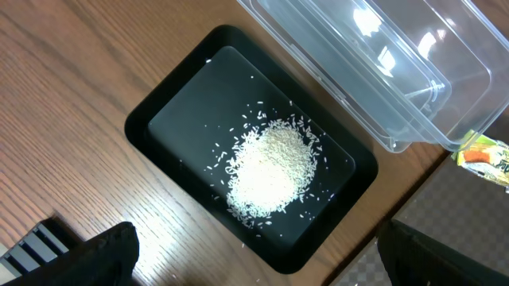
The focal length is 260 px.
Swinging the camera to the left, is the snack wrapper lost from view earlier or later than the middle of the current shot?

earlier

If this photo were printed across a two-page spread, which page would the snack wrapper be on, right or left?

right

